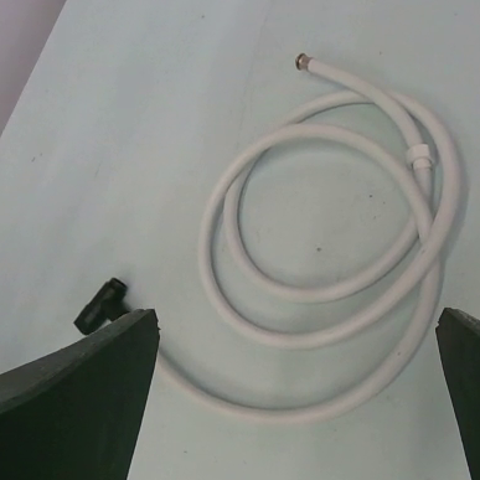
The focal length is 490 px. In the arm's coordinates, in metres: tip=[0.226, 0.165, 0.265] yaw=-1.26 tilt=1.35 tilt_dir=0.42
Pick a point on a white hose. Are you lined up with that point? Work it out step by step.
White hose: at (412, 170)
Where the gripper would land if lowered vertically: (442, 417)
Gap right in the picture ≈ 0.002 m
Gap up in the picture ≈ 0.204 m
Picture right, in the arm's axes = (cos(yaw), sin(yaw)) = (cos(-1.26), sin(-1.26)) = (0.306, -0.952)
Picture up, in the arm's axes = (-sin(yaw), cos(yaw)) = (0.952, 0.306)
Move = gap right × picture right + gap up × picture up = 0.002 × (0.306, -0.952) + 0.204 × (0.952, 0.306) = (0.195, 0.061) m
New position = tip + move = (0.226, 0.165) + (0.195, 0.061) = (0.421, 0.226) m
Distance to move = √(0.195² + 0.061²) = 0.204 m
Lined up (within 0.02 m)? 0.204 ≥ 0.02, so no
